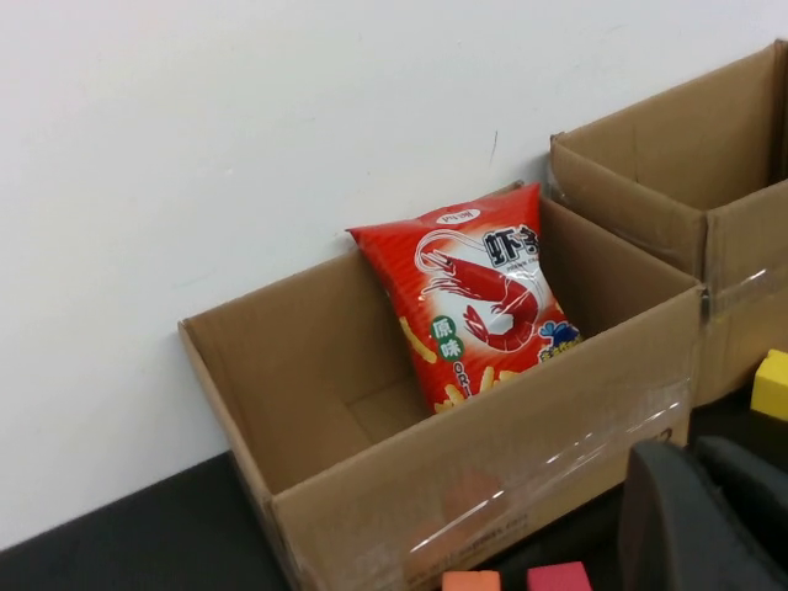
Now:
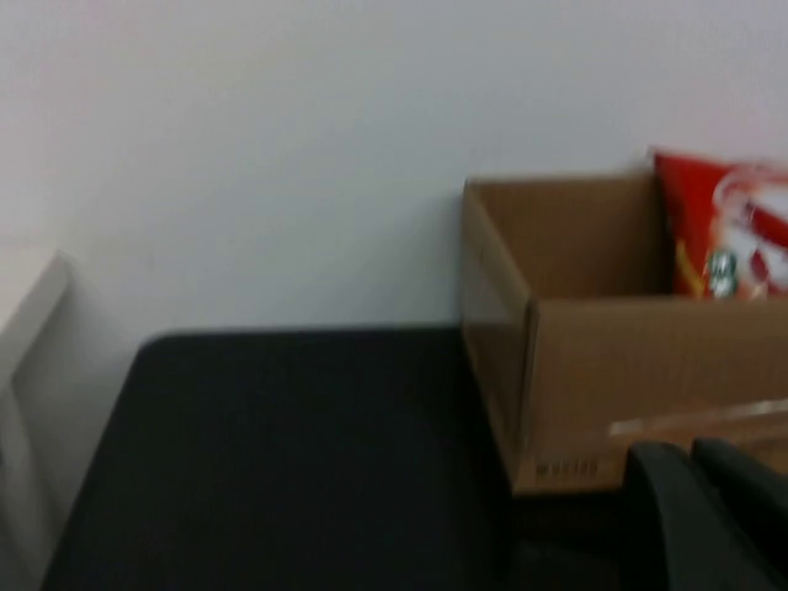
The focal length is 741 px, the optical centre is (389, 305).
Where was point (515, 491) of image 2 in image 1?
out of view
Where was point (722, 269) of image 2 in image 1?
[444, 334]
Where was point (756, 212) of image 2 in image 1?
[457, 269]
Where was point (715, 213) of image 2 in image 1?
[422, 280]
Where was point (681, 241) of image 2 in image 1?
[402, 315]
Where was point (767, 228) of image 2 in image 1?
[470, 283]
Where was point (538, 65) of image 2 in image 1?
[206, 192]
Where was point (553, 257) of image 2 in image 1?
[295, 357]
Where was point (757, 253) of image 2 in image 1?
[470, 309]
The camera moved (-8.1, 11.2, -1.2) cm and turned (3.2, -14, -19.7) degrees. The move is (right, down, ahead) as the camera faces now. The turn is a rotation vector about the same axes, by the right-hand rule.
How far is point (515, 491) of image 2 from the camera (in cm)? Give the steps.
Same point in image 1: out of view, so can't triangulate
Depth ≈ 47.2 cm
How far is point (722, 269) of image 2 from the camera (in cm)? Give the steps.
Same point in image 1: (444, 334)
Lens distortion: small
Without the rotation = (444, 334) rotated by (-3.2, 14, 19.7) degrees = (609, 427)
Parallax in y = 427 - 269 = 158 px
Pixels from centre = 427 - 305 = 122 px
Depth = (focal length * move down - pixels from centre * move ahead) / parallax = (741 * 11.2 - 122 * (-1.2)) / 158 = (8299.2 - (-146.4)) / 158 = 8445.6 / 158 = 53.5 cm
